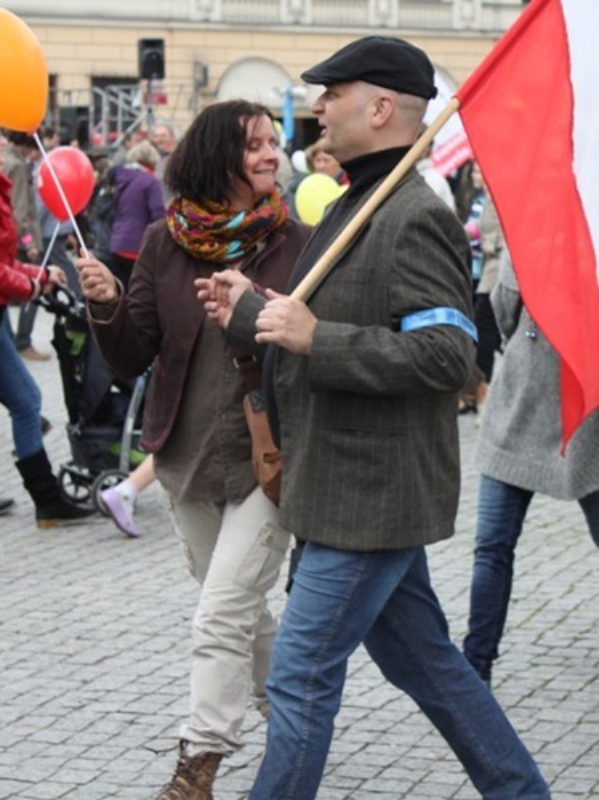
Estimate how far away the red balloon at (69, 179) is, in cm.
896.9
